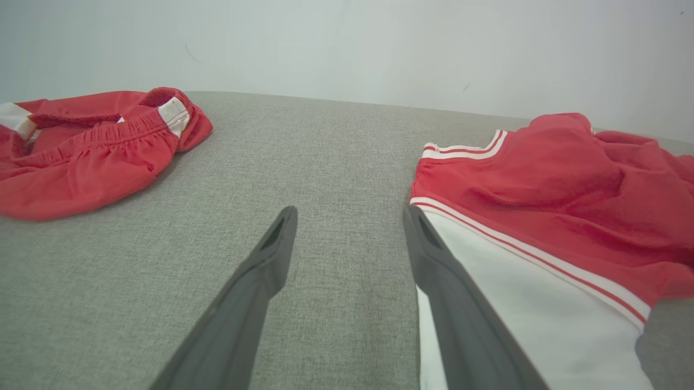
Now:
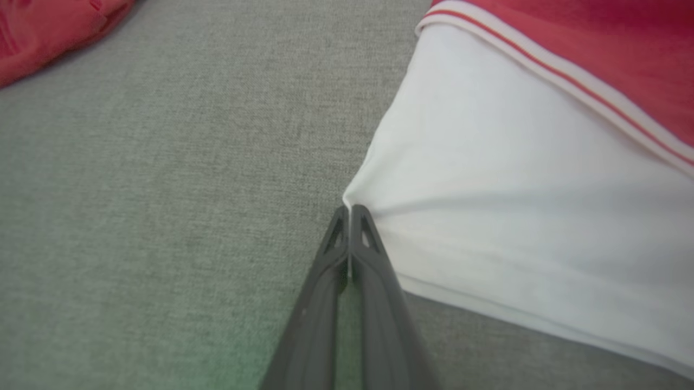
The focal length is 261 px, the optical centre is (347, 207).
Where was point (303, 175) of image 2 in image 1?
[297, 307]
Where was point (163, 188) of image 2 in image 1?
[197, 315]
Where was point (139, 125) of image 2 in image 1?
[180, 266]
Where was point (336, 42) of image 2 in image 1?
[320, 212]
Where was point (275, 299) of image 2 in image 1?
out of view
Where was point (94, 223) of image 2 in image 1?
[140, 342]
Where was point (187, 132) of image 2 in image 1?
[217, 273]
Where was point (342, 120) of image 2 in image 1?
[324, 267]
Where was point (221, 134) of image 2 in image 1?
hidden
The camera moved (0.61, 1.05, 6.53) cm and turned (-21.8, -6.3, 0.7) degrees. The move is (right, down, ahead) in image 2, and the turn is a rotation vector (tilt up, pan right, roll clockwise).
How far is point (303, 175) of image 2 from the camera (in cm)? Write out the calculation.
Same point in image 1: (297, 307)
Lens distortion: small
Without the rotation = (297, 307) rotated by (21.8, 6.3, -0.7) degrees = (329, 203)
Disparity in y = 203 - 175 = 28 px
Pixels from centre = 203 - 207 = -4 px
Depth = (focal length · move down - pixels from centre · move ahead) / disparity = (261 · 1.05 - (-4) · 6.53) / 28 = (274.05 - (-26.12)) / 28 = 300.17 / 28 = 10.7 cm
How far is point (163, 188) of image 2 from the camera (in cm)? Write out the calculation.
Same point in image 1: (197, 315)
Lens distortion: small
Without the rotation = (197, 315) rotated by (21.8, 6.3, -0.7) degrees = (243, 209)
Disparity in x = 243 - 163 = 80 px
Pixels from centre = 243 - 347 = -104 px
Depth = (focal length · move right - pixels from centre · move ahead) / disparity = (261 · 0.61 - (-104) · 6.53) / 80 = (159.21 - (-679.12)) / 80 = 838.33 / 80 = 10.5 cm
